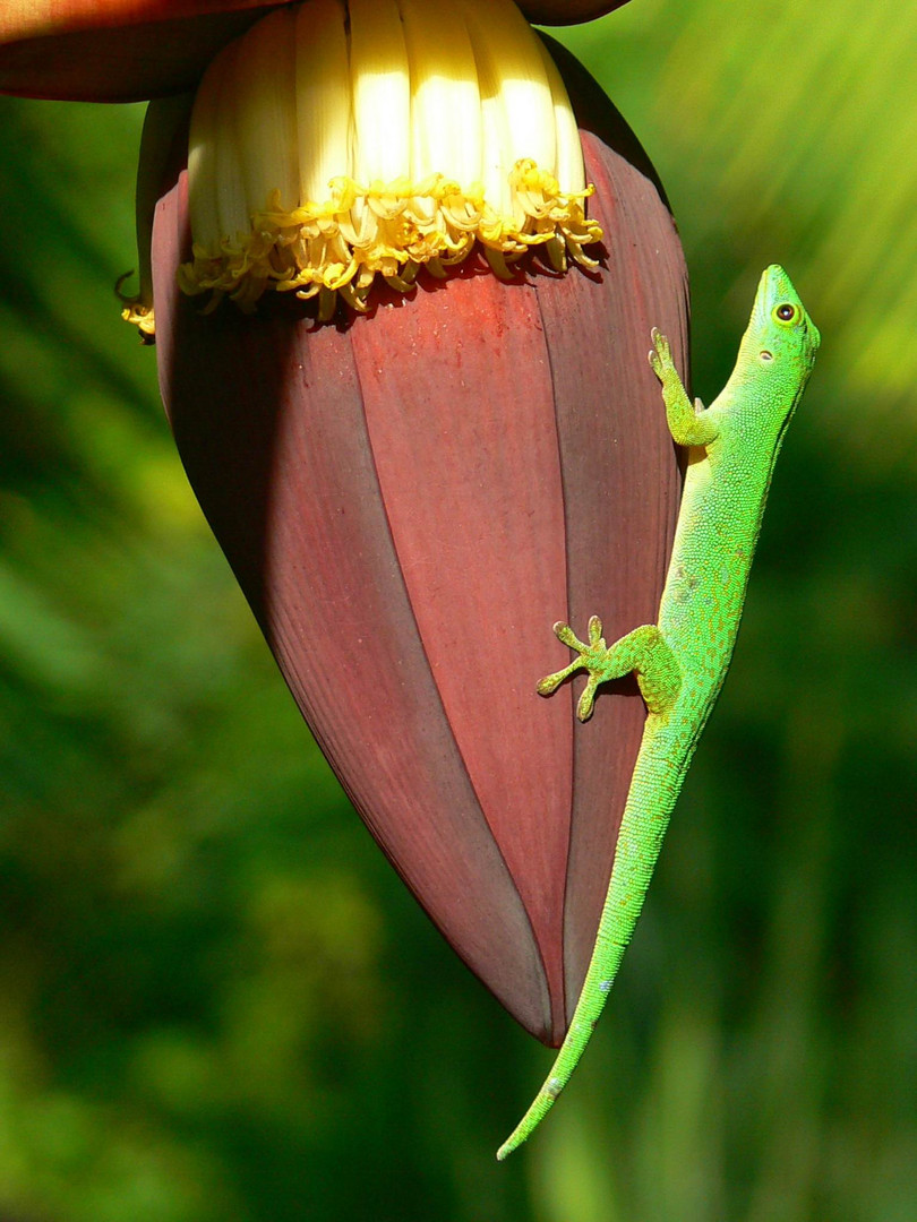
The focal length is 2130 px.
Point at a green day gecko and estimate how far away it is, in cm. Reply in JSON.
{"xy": [686, 614], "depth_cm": 33.8}
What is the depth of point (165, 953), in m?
0.420
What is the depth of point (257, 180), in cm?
28.1
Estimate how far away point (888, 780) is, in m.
0.433
